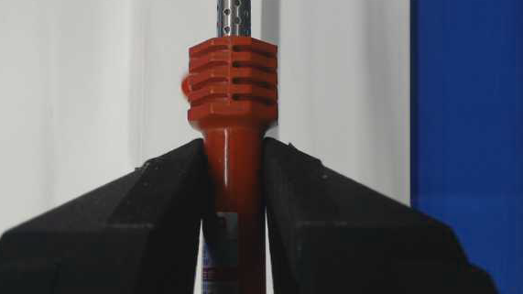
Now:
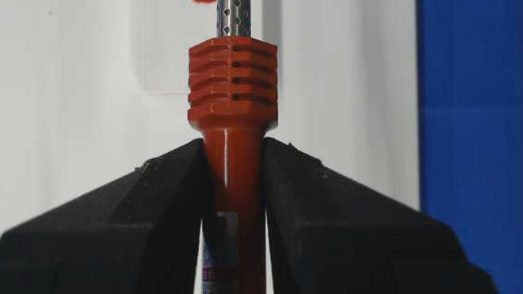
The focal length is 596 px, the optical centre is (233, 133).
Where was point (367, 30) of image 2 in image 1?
[362, 125]
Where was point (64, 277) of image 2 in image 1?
on the gripper
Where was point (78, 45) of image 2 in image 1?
[78, 143]
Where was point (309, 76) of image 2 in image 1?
hidden
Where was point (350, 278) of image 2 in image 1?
on the gripper
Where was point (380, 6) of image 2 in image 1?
[375, 102]
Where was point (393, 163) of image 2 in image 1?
hidden
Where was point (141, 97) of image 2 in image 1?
hidden
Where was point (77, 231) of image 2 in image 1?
on the gripper
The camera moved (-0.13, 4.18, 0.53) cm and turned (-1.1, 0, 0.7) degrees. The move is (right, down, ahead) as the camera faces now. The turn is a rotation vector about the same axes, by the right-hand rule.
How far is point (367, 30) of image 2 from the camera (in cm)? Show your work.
Match in image 1: (362, 125)
Lens distortion: small
With the camera's turn undone = (362, 125) rotated by (1.1, 0, -0.7) degrees = (362, 112)
Parallax in y = 112 - 30 = 82 px
Pixels from centre = 112 - 133 = -21 px
Depth = (focal length × move down - pixels from centre × move ahead) / parallax = (596 × 4.18 - (-21) × 0.53) / 82 = (2491.28 - (-11.13)) / 82 = 2502.41 / 82 = 30.5 cm
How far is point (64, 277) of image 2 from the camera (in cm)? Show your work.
Match in image 1: it moves with the camera, so can't triangulate
Estimated depth ≈ 7.3 cm
